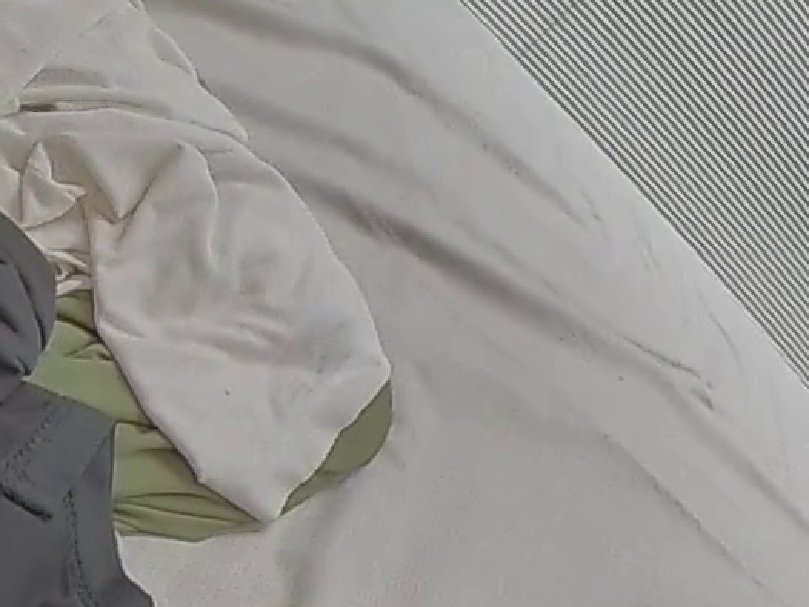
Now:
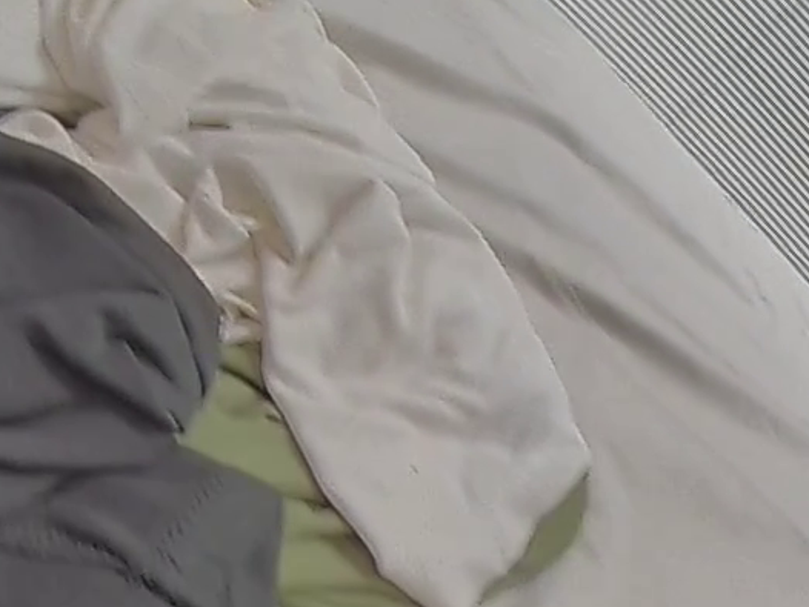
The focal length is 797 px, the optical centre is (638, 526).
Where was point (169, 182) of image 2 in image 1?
[7, 160]
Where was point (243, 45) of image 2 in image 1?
[66, 33]
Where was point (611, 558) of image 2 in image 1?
[415, 465]
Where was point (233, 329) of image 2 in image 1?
[66, 283]
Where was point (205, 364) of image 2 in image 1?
[43, 317]
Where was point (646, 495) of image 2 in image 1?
[452, 407]
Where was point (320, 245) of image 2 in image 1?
[138, 205]
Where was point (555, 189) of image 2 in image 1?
[379, 126]
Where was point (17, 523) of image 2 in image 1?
out of view
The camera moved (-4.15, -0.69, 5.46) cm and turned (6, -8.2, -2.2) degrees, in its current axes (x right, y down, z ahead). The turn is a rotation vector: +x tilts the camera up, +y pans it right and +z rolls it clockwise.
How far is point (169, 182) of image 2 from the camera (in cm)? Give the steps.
Match in image 1: (7, 160)
Lens distortion: too large to triangulate
Depth ~ 20.6 cm
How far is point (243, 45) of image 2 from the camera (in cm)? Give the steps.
Match in image 1: (66, 33)
Lens distortion: too large to triangulate
Depth ~ 22.5 cm
